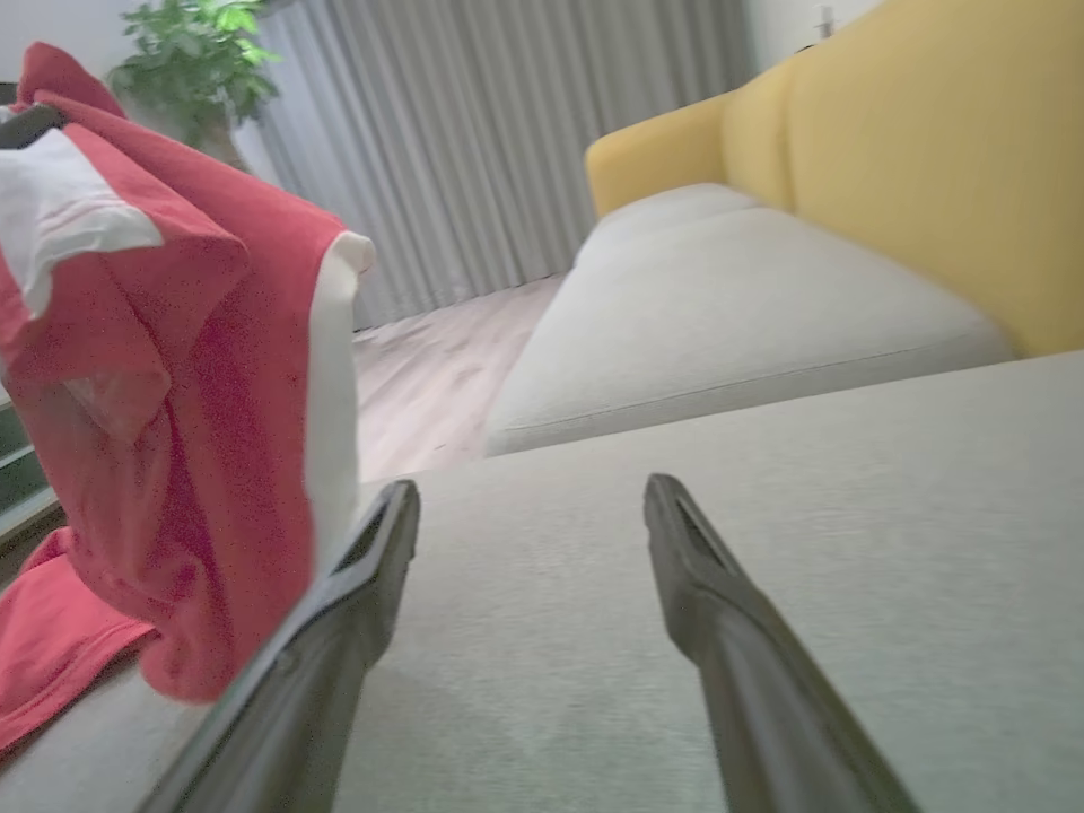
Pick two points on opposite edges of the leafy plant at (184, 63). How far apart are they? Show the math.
True span ≈ 72.4 cm
Endpoints: (134, 48), (277, 91)
Apparent span = √((277 − 134)² + (91 − 48)²) = 149 px
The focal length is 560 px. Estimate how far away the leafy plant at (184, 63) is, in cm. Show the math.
Distance from the camera = focal length × true span ÷ apparent span = 560 × 72.4 ÷ 149 = 272.1 cm
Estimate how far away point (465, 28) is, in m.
3.170
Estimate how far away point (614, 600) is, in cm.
26.0
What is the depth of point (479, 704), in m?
0.233
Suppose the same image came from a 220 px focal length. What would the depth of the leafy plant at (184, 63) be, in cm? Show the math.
Distance from the camera = focal length × true span ÷ apparent span = 220 × 72.4 ÷ 149 = 106.9 cm
